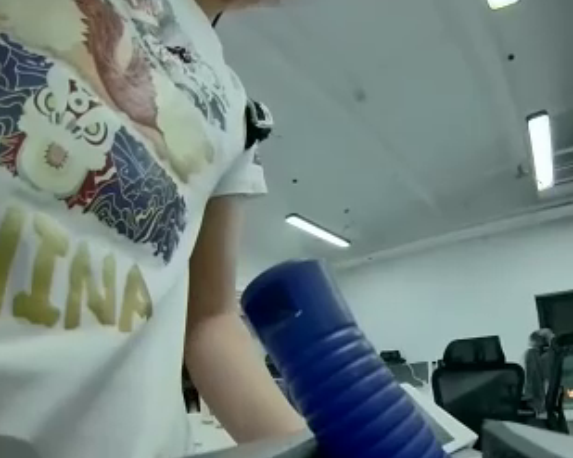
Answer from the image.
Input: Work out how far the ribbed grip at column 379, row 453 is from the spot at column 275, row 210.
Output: 5.18 m
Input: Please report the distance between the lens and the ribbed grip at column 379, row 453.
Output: 0.06 m
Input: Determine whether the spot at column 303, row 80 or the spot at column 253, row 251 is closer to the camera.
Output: The spot at column 303, row 80
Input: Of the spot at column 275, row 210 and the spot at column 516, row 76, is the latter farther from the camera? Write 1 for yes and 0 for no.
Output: 0
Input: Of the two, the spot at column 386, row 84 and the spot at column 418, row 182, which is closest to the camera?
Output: The spot at column 386, row 84
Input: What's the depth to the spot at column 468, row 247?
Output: 3.92 m
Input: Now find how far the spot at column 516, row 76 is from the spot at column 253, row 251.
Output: 4.71 m
